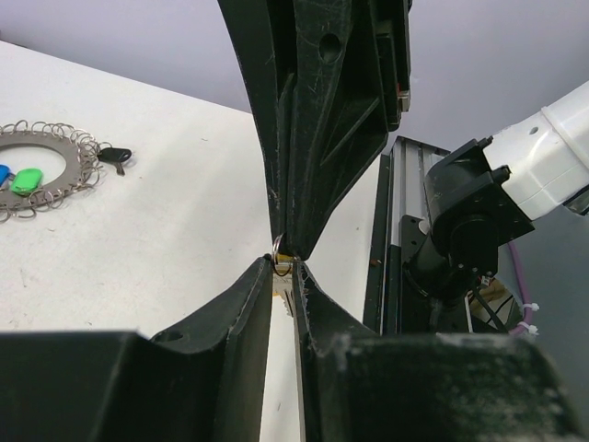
<question>In an unaltered print of this photo, which half, right or left, should you tell a friend to check for the dark key tag at (113, 156)?
[1] right
[2] left</question>
<answer>2</answer>
<question>Want the dark key tag at (113, 156) closer to the image centre? Push it from which side, left or right?
[1] right
[2] left</question>
<answer>2</answer>
